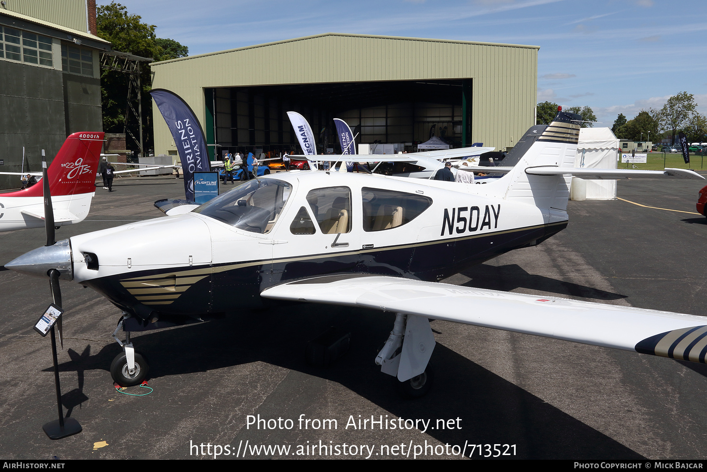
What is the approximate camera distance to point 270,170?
37.3m

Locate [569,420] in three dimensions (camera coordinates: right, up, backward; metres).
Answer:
(1.91, -1.63, -4.41)

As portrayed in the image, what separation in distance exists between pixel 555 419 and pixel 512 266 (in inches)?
244

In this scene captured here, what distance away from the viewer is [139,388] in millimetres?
5055

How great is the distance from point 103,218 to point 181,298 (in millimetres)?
13617

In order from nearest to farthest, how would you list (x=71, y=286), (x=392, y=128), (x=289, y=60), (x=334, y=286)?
(x=334, y=286)
(x=71, y=286)
(x=289, y=60)
(x=392, y=128)

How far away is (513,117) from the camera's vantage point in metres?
34.1

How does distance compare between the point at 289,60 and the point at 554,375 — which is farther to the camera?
the point at 289,60

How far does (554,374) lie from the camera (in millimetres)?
5336

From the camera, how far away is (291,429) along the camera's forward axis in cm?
429

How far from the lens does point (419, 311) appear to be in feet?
13.5

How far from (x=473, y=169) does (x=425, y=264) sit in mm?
6199

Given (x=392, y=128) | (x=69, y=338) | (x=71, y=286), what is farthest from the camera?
(x=392, y=128)

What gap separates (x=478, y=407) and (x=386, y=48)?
110 feet

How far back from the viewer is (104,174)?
2688 cm

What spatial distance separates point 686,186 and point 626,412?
1156 inches

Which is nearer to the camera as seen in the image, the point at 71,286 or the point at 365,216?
the point at 365,216

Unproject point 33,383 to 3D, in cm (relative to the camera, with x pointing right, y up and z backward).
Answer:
(-330, -152, -514)

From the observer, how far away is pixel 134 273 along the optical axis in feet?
15.5

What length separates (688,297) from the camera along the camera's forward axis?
7.80m

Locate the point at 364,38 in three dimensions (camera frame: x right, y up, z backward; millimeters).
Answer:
(773, 13789, -34812)

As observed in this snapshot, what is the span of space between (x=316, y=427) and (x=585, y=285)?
6.23 meters

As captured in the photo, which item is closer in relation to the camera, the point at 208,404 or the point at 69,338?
the point at 208,404
